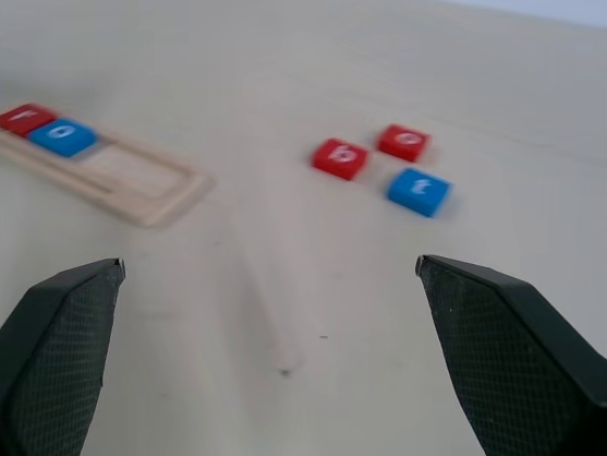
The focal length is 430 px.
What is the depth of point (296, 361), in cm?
19.7
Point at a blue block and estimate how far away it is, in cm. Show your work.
Location: (422, 192)
Opposite edges: (394, 180), (442, 201)
Span in the image = √((442 − 394)² + (201 − 180)²) = 52 px
Real span ≈ 3.2 cm
Distance = focal length × real span / span in the image = 430 × 3.2 / 52 = 26.5 cm
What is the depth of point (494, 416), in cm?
7.3
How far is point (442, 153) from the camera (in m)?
0.321
